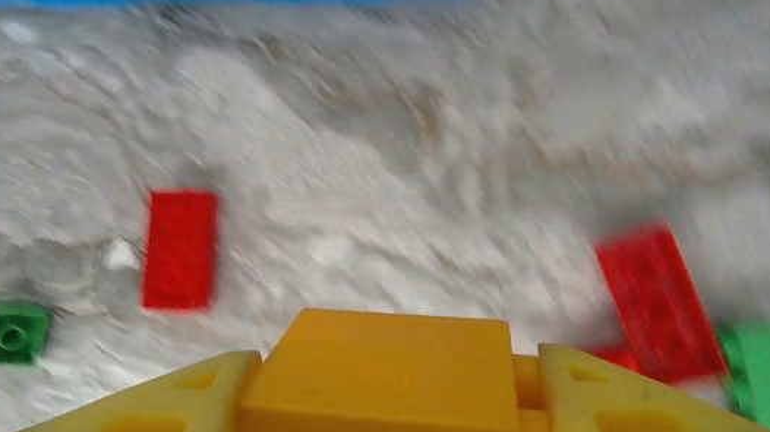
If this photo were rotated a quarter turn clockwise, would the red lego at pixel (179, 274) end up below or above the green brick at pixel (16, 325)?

Below.

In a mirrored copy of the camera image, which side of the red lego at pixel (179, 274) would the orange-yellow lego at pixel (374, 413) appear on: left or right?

Left.

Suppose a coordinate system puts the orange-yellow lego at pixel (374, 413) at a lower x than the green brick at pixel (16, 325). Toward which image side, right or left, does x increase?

Left.

